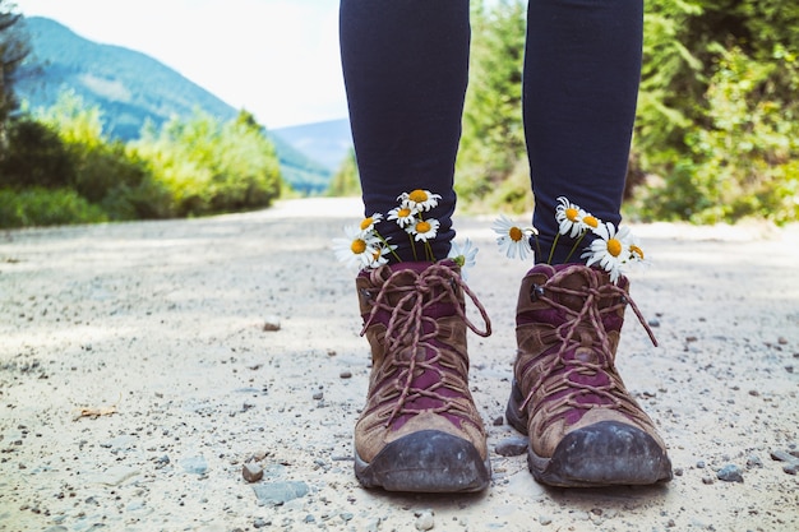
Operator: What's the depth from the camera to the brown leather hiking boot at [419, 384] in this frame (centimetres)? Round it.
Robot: Approximately 81 cm.
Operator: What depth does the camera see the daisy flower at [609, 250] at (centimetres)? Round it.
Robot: Approximately 83 cm.
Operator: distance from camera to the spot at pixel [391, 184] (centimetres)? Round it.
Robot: Approximately 84 cm.
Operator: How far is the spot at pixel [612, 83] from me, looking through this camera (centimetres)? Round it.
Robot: Approximately 84 cm.
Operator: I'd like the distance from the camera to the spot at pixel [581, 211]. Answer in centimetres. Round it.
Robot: Approximately 84 cm.
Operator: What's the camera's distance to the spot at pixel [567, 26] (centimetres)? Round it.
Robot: Approximately 84 cm.
